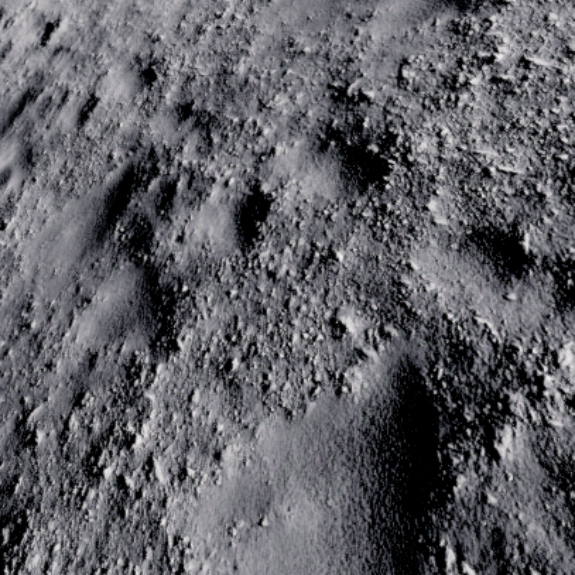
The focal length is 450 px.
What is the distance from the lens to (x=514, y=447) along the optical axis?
230 centimetres

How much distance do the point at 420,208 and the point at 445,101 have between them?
1.10 meters

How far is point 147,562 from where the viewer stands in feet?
8.86

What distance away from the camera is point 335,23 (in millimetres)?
5057

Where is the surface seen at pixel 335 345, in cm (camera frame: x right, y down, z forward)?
(31, 38, 298)

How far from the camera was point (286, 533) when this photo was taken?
8.18ft

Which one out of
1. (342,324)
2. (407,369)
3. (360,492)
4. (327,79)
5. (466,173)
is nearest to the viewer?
(360,492)

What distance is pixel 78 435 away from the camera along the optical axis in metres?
3.44

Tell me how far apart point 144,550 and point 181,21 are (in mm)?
6856

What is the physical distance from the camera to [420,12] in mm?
4521

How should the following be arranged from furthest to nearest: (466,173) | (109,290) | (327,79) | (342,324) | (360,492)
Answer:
(327,79)
(109,290)
(466,173)
(342,324)
(360,492)

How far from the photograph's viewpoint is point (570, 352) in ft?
8.00

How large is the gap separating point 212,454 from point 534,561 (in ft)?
5.93

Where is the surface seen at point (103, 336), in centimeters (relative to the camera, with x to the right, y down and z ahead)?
(-164, 44, 392)

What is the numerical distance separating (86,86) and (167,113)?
2.22 m

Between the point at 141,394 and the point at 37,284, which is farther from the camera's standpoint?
the point at 37,284

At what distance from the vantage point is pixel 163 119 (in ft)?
18.3

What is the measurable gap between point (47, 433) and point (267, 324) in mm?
2061

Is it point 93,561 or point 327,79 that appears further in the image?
point 327,79

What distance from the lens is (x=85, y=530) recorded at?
2982mm

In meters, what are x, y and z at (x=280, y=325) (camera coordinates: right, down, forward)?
(-0.06, 0.28, 3.24)

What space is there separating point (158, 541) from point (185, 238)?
8.20 feet

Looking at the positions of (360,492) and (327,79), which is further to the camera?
(327,79)
